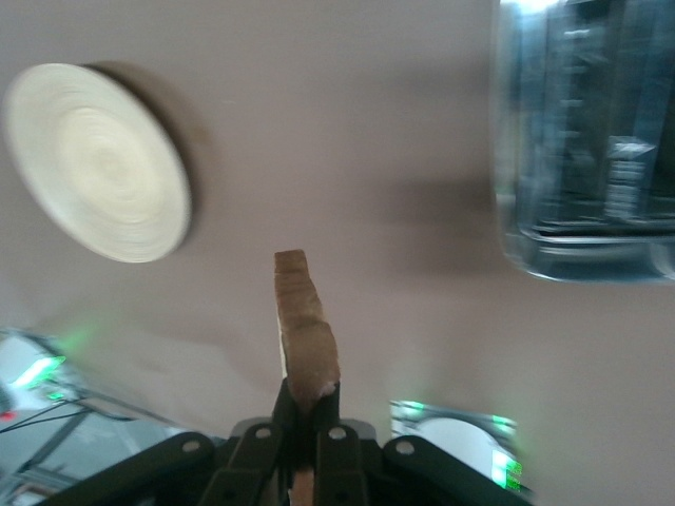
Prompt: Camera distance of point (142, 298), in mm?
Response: 792 mm

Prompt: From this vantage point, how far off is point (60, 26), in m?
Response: 0.543 m

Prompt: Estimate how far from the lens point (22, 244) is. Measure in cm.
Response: 82.5 cm

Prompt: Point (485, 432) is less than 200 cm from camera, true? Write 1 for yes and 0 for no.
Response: 1

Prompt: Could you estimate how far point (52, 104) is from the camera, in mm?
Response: 580 mm

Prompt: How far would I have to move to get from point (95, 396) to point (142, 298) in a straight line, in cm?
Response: 49.0 cm

